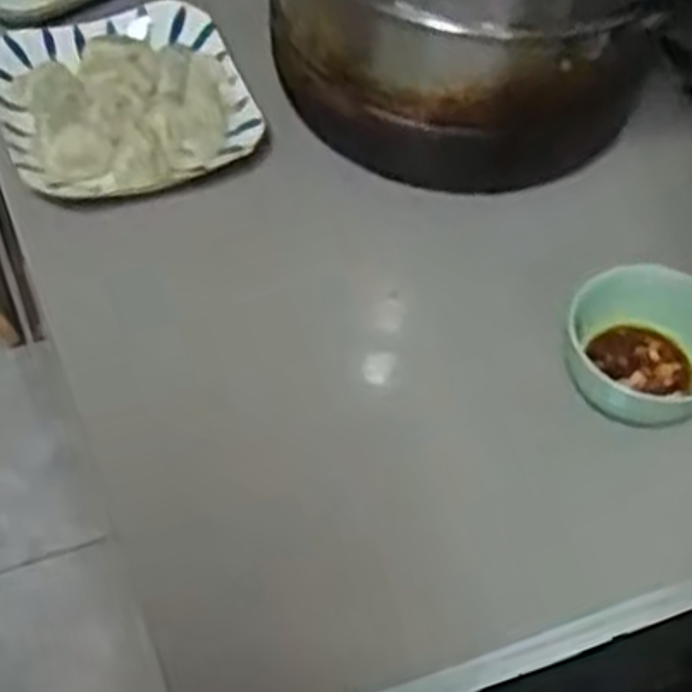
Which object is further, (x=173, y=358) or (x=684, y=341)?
(x=173, y=358)

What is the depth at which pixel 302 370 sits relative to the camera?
1.123 meters

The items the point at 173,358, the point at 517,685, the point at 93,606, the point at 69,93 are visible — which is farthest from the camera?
the point at 93,606

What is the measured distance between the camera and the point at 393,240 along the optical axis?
97.7 cm

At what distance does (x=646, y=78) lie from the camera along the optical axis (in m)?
0.911

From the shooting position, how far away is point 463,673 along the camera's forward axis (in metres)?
0.682

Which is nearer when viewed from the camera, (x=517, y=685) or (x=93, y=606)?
(x=517, y=685)

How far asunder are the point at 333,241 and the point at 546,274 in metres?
0.177

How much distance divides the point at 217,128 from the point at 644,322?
1.101ft

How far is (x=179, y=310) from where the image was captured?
3.491 feet

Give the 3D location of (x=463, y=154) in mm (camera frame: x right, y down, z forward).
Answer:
(84, -137, 888)

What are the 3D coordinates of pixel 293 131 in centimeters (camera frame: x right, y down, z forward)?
(-3.9, -15.5, 89.3)

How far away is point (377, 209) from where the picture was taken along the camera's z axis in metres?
0.947

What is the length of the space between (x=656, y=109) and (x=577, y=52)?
0.601 ft

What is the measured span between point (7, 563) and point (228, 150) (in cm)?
86.5

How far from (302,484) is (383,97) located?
1.619 ft

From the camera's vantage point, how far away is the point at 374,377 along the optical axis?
1123mm

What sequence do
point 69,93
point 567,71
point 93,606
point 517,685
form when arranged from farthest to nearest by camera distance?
point 93,606, point 69,93, point 567,71, point 517,685

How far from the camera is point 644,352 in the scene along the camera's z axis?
83.3 centimetres

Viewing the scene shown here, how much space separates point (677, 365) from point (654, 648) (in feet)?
0.650

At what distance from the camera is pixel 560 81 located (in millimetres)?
807

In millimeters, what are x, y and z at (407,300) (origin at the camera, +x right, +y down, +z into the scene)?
(51, -38, 1038)

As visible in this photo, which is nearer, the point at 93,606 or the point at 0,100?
the point at 0,100
